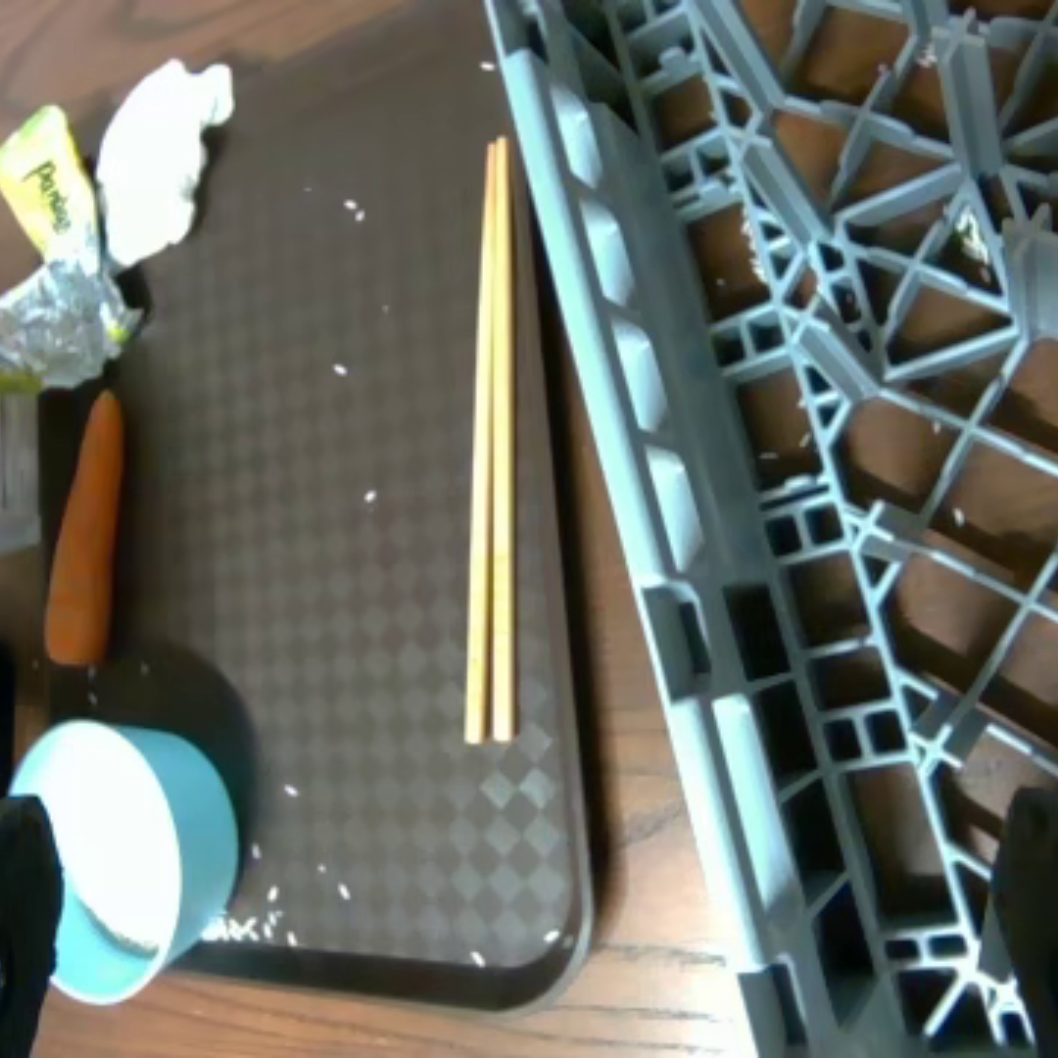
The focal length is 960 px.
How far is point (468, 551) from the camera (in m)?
0.384
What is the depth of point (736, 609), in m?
0.281
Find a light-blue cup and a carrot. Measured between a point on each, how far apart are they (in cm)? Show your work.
Light-blue cup: at (121, 780), depth ≈ 44.0 cm
Carrot: at (89, 524), depth ≈ 47.0 cm
Offset across the image ≈ 12.2 cm
Depth offset = 47.0 - 44.0 = 3.0 cm
Straight-line distance = sqrt(offset across the image^2 + depth offset^2) = sqrt(12.2^2 + 3.0^2) = 12.6 cm
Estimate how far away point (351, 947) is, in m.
0.399
